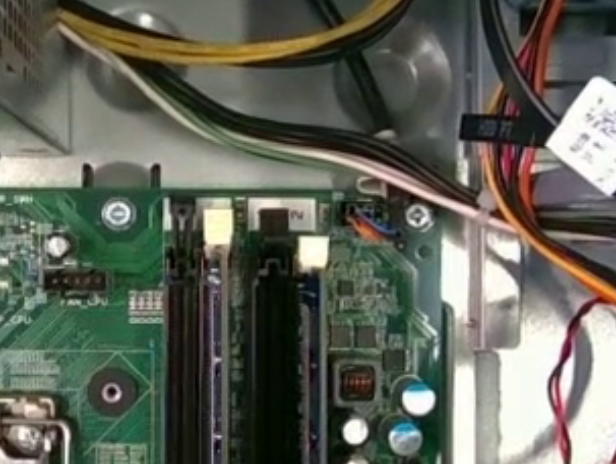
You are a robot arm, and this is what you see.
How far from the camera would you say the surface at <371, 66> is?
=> The distance from the camera to the surface at <371, 66> comes out to 20.9 cm.
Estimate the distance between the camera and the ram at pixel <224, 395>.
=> By my estimate, the ram at pixel <224, 395> is 18.7 cm from the camera.
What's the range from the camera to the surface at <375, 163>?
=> In this image, the depth of the surface at <375, 163> is roughly 19.6 cm.
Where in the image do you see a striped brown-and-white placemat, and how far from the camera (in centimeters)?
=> The camera can't see the striped brown-and-white placemat from here.
